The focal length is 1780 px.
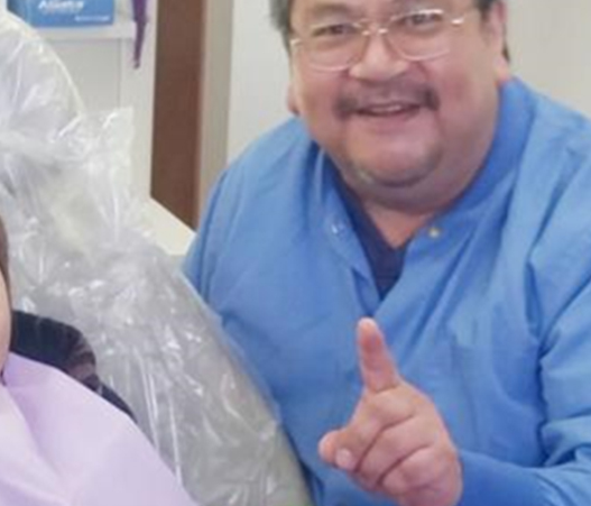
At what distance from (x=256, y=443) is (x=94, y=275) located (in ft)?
0.76

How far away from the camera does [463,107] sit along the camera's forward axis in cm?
166

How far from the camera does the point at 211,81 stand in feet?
11.9

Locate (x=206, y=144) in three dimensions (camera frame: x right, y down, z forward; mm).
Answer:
(-185, -227, 3723)

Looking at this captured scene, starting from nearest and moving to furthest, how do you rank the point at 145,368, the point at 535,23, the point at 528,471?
the point at 528,471
the point at 145,368
the point at 535,23

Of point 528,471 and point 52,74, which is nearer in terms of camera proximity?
point 528,471

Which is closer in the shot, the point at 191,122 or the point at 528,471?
the point at 528,471

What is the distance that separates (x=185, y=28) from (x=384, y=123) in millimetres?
2161

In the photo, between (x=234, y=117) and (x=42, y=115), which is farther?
(x=234, y=117)

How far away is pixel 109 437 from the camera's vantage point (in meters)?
1.55

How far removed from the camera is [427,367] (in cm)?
163

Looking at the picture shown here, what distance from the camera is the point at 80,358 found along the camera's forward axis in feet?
5.37

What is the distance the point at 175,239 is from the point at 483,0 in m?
0.80

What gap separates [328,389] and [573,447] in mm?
278

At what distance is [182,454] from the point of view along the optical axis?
170 centimetres

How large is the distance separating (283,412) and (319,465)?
0.07 metres

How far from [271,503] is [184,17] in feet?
7.28

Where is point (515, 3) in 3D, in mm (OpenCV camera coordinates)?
(364, -412, 2985)

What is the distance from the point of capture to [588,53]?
2.79m

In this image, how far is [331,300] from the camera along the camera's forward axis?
5.62 ft

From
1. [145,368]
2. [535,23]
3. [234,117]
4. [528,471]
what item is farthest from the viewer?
[234,117]

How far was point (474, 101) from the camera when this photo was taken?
1667mm

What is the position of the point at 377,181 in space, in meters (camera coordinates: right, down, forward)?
(0.08, -0.07, 1.69)
